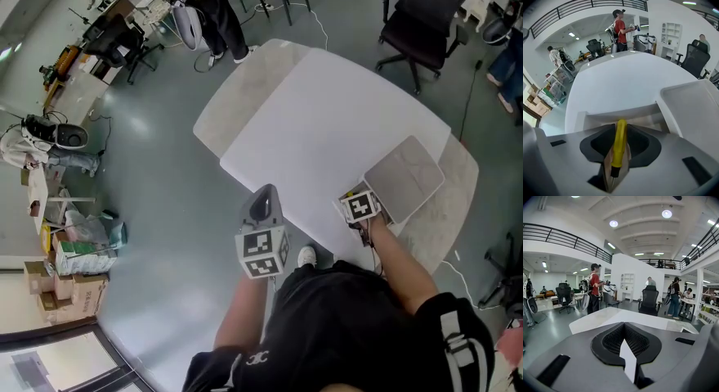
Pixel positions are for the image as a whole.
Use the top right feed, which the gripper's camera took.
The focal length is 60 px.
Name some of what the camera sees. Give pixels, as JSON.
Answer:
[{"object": "open white box", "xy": [614, 114]}, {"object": "yellow-handled screwdriver", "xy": [620, 147]}]

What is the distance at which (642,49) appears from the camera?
1152 mm

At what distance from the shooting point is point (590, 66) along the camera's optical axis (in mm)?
430

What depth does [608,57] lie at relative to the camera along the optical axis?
0.478 meters

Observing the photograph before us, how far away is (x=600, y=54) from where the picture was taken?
68.14 inches

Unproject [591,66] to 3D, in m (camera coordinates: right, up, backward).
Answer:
(-0.241, 0.254, -0.410)

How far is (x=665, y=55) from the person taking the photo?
1790 mm

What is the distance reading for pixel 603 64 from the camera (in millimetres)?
381

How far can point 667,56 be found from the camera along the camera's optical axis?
175.1 centimetres

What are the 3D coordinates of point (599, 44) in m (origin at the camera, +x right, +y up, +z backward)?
(-0.715, 1.725, -1.418)

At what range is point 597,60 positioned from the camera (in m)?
0.497
